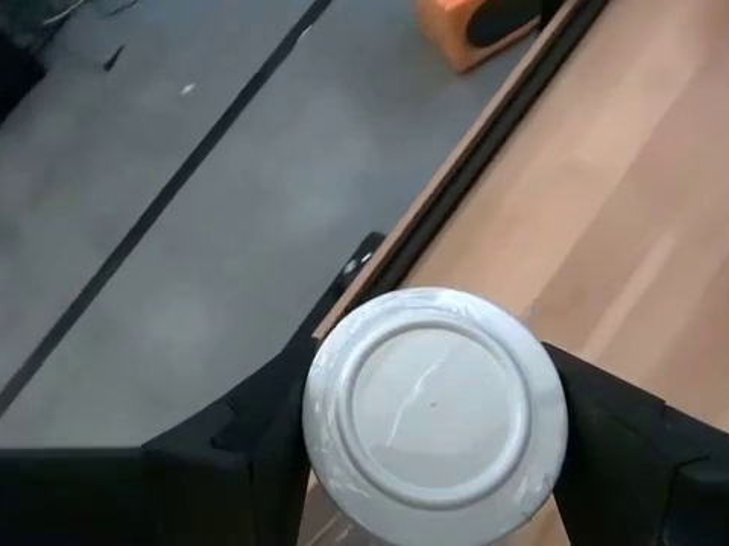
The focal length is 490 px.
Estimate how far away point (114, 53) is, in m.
2.171
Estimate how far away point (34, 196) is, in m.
2.000
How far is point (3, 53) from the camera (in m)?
2.202
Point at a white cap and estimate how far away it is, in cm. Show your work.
Location: (436, 431)
Edge pixels: (304, 416), (565, 416)
Size in pixels = 565 − 304 = 261 px
Actual size ≈ 4.4 cm
Distance = focal length × actual size ÷ size in pixels = 490 × 4.4 ÷ 261 = 8.3 cm
